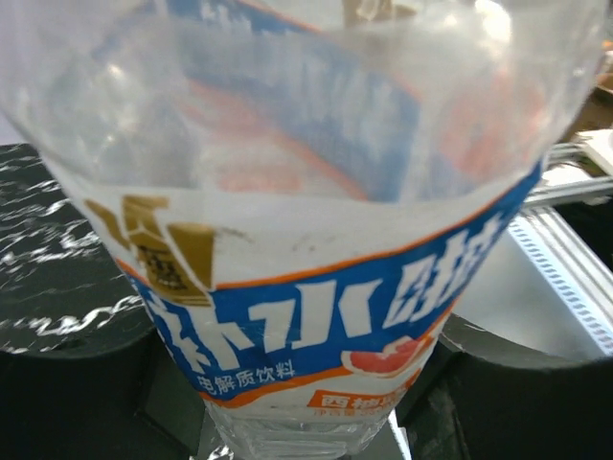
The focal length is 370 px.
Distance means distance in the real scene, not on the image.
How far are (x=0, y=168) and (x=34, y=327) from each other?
1.111ft

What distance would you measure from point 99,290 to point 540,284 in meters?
0.678

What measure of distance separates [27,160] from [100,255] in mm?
272

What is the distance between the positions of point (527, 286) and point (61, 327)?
2.250 feet

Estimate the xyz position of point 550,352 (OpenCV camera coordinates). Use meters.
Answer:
(0.348, 0.170, 0.531)

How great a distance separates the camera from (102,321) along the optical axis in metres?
0.489

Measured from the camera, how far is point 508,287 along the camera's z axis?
0.593 m

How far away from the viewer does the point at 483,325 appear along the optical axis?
0.546 metres

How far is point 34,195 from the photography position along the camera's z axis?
23.97 inches

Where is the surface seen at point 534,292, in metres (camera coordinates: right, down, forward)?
(0.364, 0.095, 0.593)

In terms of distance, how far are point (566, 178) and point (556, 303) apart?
1.066ft

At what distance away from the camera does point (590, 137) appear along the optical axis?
31.96 inches

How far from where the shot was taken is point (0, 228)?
56.3cm

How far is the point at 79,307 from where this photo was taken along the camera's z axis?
1.635 ft

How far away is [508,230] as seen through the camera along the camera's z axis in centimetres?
67.4

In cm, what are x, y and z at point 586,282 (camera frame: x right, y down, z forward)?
(46.4, 8.1, 61.5)

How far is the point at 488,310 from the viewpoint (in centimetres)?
56.2
